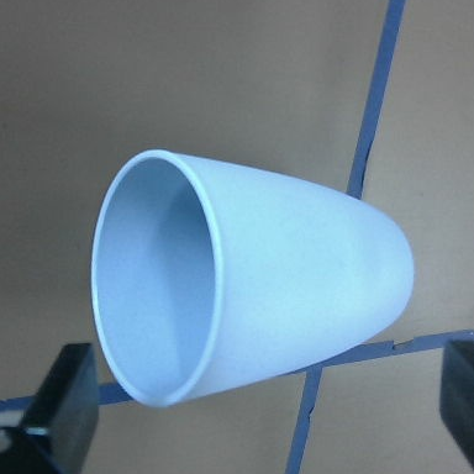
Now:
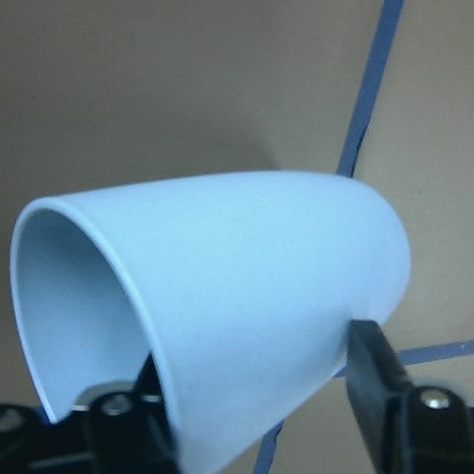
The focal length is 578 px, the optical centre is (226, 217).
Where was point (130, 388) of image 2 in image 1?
on the gripper
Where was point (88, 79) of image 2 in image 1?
[148, 112]
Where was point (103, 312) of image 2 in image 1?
[166, 298]
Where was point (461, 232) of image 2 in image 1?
[461, 229]
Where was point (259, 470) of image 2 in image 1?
[296, 447]
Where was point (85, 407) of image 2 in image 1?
on the gripper
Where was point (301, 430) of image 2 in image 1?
[331, 410]
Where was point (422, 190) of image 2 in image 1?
[424, 193]
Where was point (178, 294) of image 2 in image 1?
[237, 265]
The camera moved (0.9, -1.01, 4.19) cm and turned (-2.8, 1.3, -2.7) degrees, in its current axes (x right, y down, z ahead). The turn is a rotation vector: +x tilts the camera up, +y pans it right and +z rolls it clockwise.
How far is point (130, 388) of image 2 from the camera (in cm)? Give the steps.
In image 1: it moves with the camera, so can't triangulate
Depth ~ 12.1 cm
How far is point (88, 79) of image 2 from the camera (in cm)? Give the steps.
In image 1: (148, 112)
Lens distortion: small
Without the rotation = (148, 112) rotated by (2.8, -1.3, 2.7) degrees = (140, 78)
Disparity in x = 140 - 88 = 52 px
Pixels from centre = 140 - 226 = -86 px
Depth = (focal length * move right - pixels from centre * move ahead) / disparity = (578 * 0.9 - (-86) * 4.19) / 52 = (520.2 - (-360.34)) / 52 = 880.54 / 52 = 16.9 cm
